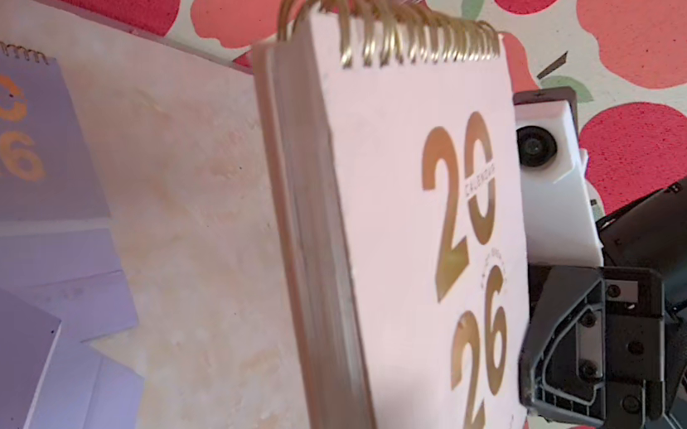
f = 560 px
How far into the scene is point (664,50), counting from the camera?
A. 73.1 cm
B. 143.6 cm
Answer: A
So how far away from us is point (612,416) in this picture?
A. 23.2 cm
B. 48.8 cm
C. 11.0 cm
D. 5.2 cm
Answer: A
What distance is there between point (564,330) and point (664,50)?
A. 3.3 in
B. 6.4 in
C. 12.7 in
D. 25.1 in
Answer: D
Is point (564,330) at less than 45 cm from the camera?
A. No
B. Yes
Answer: B
